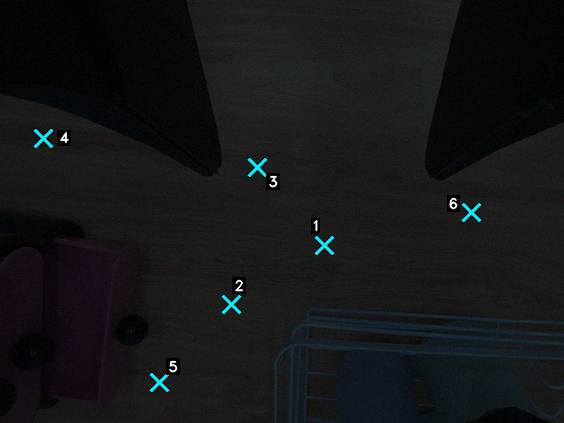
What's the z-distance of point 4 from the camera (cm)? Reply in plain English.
40.7 cm from the camera.
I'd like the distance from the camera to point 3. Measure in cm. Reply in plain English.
That's 38.4 cm.
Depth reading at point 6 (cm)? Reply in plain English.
About 36.4 cm.
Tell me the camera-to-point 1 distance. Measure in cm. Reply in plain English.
Its depth is about 39.0 cm.
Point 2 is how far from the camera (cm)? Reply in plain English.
Roughly 41.6 cm.
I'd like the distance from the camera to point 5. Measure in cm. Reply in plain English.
The depth is 44.6 cm.
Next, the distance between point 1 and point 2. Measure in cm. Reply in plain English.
About 11.9 cm apart.
